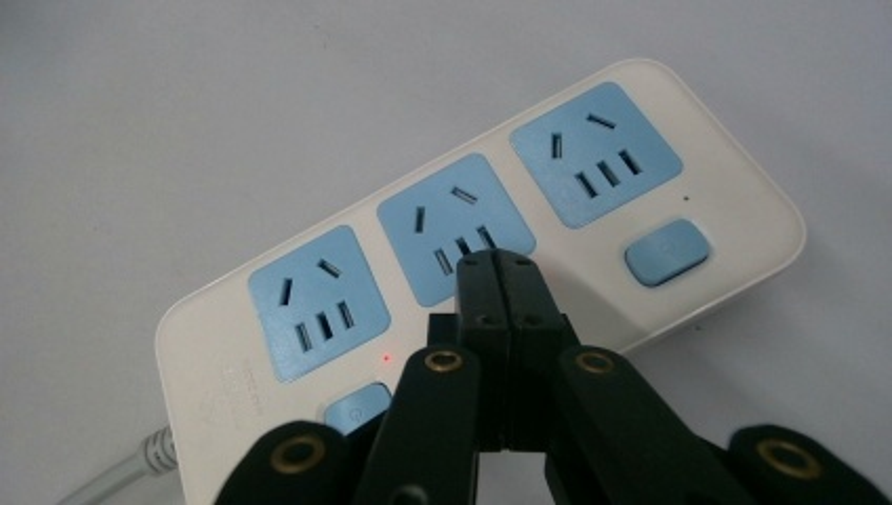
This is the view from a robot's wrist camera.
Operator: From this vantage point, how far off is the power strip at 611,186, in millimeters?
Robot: 116
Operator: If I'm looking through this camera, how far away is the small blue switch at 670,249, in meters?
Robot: 0.108
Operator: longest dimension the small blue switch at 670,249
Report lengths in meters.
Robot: 0.018
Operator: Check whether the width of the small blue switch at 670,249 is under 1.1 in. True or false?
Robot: True
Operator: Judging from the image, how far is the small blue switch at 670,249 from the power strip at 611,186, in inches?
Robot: 0.8
